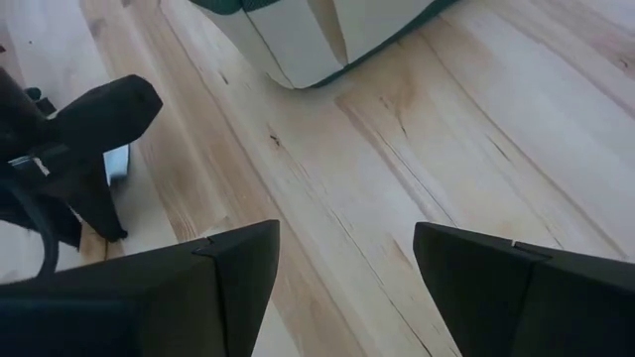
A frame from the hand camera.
Determine whether the spot at pixel x=119, y=253 is positioned at a distance of less than 20 inches from the camera. (yes/no)
Yes.

Which is further into the scene, the spot at pixel x=306, y=324 or the spot at pixel x=264, y=151? Answer in a sentence.
The spot at pixel x=264, y=151 is the farther one.

Along the viewing direction, how far away is the spot at pixel x=584, y=85, in inches? Tell me briefly.
About 7.9 inches.

What's the distance from my viewpoint to the spot at pixel x=183, y=139, in inches? Tell me briefly.
Roughly 10.4 inches.

How much distance separates the camera from the spot at pixel x=612, y=115, in inches? Tell me briefly.
7.5 inches.

What's the range from the camera to the spot at pixel x=38, y=163, in inches? Answer in a sentence.
It's 8.3 inches away.

